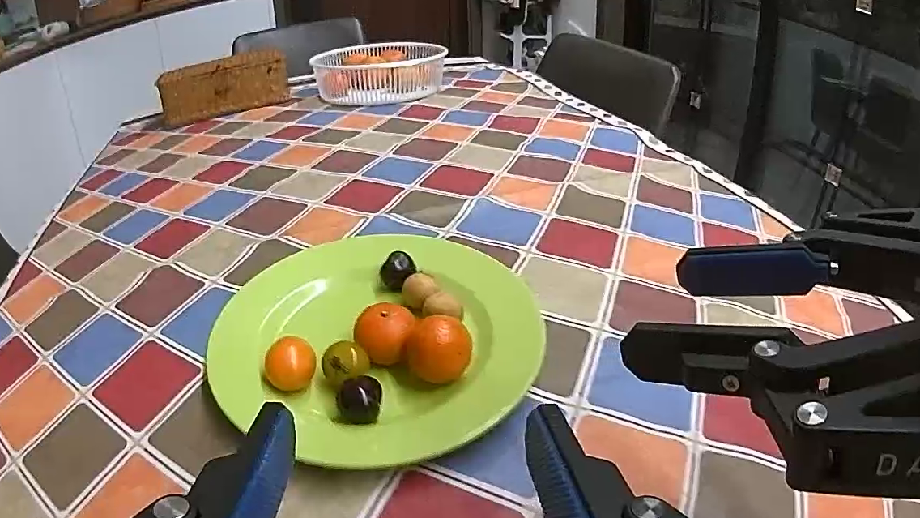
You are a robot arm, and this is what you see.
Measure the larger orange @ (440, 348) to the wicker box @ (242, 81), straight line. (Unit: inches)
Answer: 30.6 inches
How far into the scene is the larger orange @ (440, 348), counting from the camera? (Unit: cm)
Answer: 27.7 centimeters
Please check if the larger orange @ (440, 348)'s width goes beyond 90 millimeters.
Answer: no
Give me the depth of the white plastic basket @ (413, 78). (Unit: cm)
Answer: 84.3 centimeters
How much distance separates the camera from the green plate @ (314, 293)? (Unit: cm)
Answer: 37.1 centimeters
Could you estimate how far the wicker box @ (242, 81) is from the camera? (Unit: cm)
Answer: 84.2 centimeters
